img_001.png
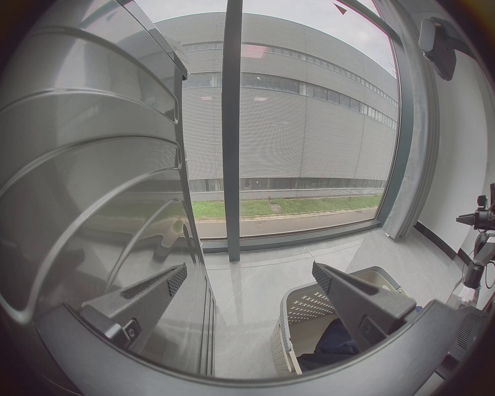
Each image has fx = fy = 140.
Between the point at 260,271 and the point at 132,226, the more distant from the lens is the point at 260,271.
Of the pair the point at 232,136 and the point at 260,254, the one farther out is the point at 260,254.
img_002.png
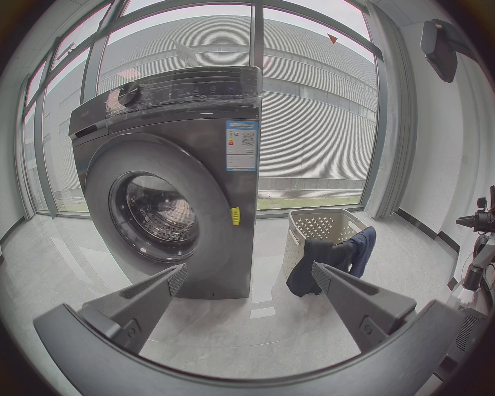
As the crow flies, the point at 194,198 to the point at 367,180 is 190.2 cm.
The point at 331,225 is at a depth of 70.5 cm.
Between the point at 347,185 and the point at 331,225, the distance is 95.0 cm.
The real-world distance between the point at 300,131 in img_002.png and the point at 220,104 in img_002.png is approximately 101.3 cm.
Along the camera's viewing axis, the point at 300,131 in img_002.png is 102.9 cm out.
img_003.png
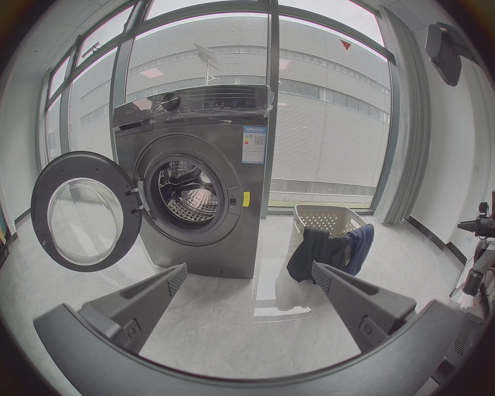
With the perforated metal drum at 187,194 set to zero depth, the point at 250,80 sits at 18.0 cm.
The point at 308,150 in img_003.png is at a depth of 113.1 cm.
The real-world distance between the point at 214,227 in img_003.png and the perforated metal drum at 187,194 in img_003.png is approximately 28.9 cm.
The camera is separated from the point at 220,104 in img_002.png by 23.4 cm.
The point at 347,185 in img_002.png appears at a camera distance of 132.5 cm.
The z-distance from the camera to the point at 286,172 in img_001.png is 75.6 cm.
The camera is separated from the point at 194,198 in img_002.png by 29.1 cm.
